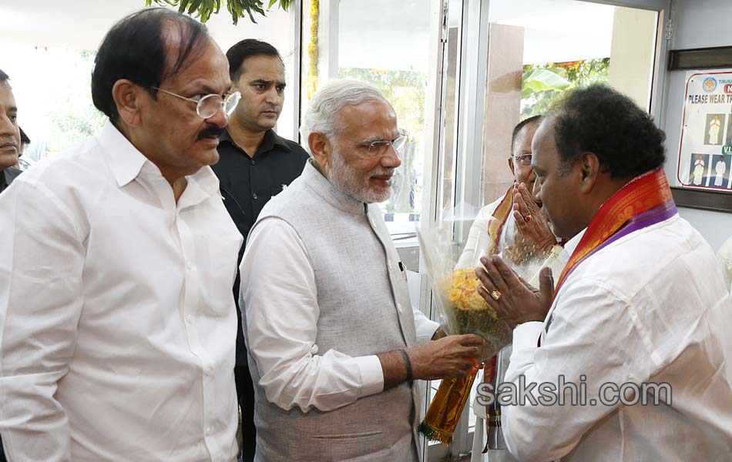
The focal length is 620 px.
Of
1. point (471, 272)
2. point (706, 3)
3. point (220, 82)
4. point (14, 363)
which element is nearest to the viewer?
point (14, 363)

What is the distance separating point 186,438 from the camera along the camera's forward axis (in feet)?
4.22

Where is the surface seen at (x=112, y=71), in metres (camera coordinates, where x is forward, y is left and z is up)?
(1.27, 0.52, 0.33)

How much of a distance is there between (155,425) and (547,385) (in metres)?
0.81

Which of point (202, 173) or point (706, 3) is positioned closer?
point (202, 173)

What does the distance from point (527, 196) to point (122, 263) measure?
4.74 ft

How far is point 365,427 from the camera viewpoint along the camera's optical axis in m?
1.67

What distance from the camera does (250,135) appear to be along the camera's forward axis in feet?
8.27

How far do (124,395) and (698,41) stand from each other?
3.95 m

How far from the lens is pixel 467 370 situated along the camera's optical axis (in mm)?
1727

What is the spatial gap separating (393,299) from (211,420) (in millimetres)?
617

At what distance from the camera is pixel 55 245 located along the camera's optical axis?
1131 millimetres

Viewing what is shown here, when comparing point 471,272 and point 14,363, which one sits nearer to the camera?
point 14,363

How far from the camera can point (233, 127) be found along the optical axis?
2531 millimetres

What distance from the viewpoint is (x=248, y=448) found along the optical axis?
2.50 m

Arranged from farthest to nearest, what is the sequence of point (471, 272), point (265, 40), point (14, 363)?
1. point (265, 40)
2. point (471, 272)
3. point (14, 363)

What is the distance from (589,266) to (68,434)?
109 centimetres

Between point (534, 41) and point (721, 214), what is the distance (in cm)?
163

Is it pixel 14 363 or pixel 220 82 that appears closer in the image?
pixel 14 363

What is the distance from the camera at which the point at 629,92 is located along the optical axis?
160 inches

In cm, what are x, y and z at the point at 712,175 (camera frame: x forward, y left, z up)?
(388, -216, 35)

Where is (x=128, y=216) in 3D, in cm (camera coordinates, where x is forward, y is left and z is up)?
(123, 47, 3)

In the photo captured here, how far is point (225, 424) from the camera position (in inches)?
54.6
